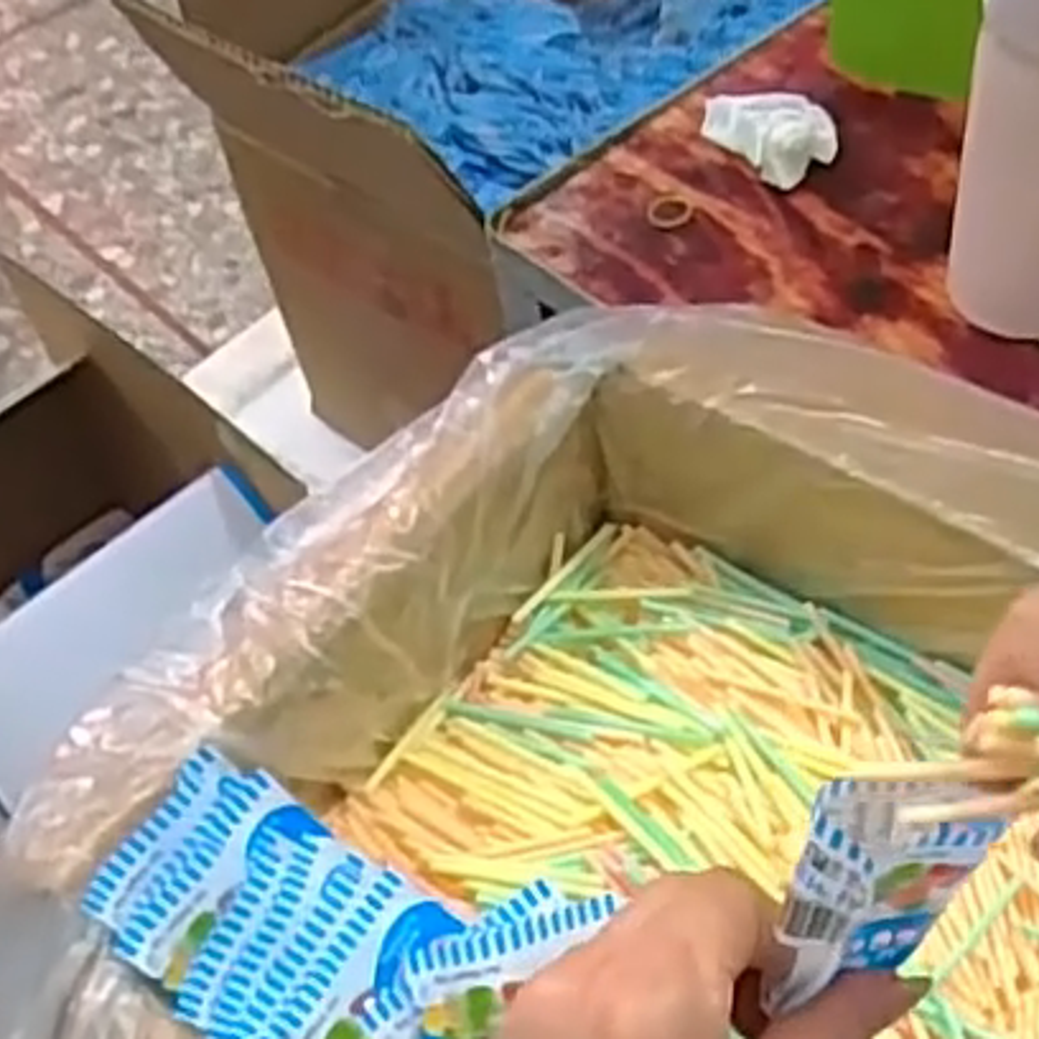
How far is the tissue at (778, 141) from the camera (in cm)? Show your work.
Edge pixels: (700, 133), (838, 133)
True size ≈ 6.8 cm
Size in the image = 838 − 700 = 138 px
Focal length ≈ 1470 px
Distance from the camera = focal length × true size / size in the image = 1470 × 6.8 / 138 = 72.4 cm
